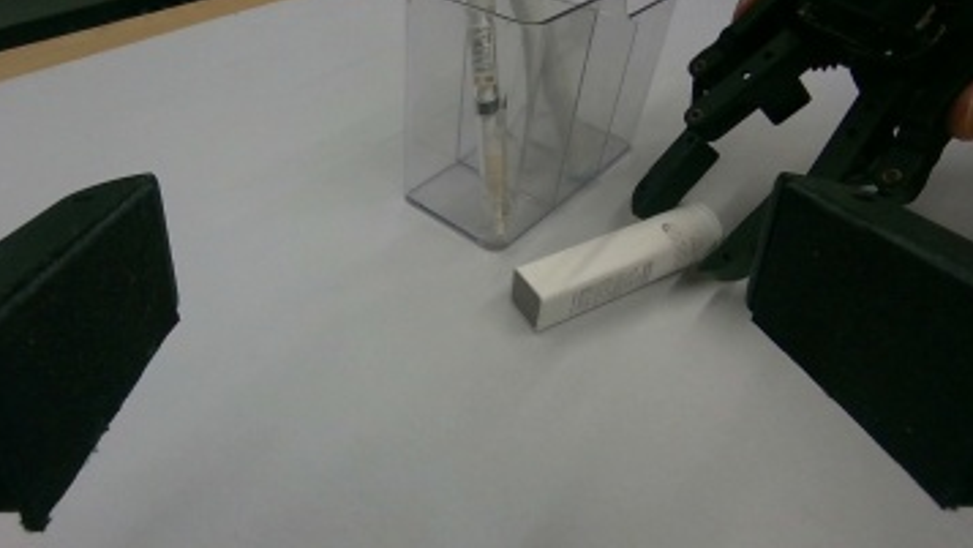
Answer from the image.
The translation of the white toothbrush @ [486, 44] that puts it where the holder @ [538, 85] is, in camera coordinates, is 19 millimeters to the right, 13 millimeters down and 6 millimeters forward.
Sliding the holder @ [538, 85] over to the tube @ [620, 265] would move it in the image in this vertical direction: down.
